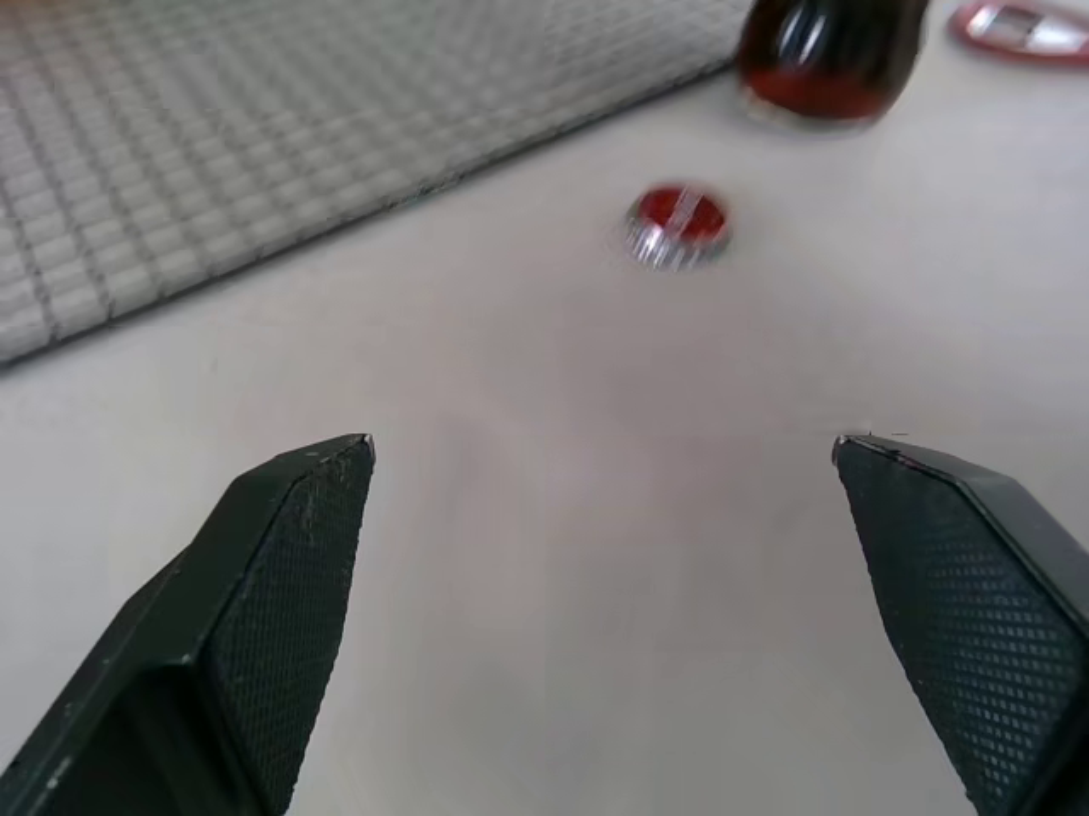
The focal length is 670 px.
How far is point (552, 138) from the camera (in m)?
0.217
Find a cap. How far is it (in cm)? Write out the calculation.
Pixel: (678, 225)
Endpoints: (628, 226), (729, 226)
Size in the image = 729 - 628 = 101 px
Real size ≈ 2.8 cm
Depth = focal length × real size / size in the image = 670 × 2.8 / 101 = 18.6 cm
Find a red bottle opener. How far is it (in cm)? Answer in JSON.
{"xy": [1023, 29], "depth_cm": 26.2}
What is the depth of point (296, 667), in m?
0.069
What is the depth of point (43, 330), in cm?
15.7
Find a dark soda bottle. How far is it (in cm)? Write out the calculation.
Pixel: (814, 63)
Endpoints: (737, 62), (914, 62)
Size in the image = 914 - 737 = 177 px
Real size ≈ 5.7 cm
Depth = focal length × real size / size in the image = 670 × 5.7 / 177 = 21.6 cm
